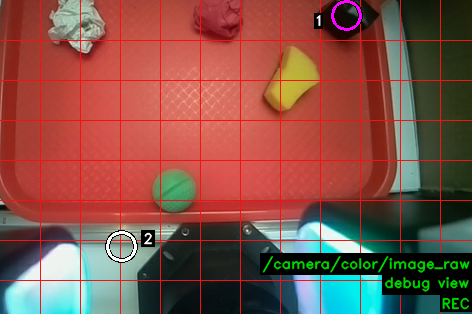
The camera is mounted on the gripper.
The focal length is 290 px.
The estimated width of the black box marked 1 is 4.6 centimetres.
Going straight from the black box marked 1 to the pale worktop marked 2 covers 31.5 centimetres.
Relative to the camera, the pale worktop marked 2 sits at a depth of 28.2 centimetres.
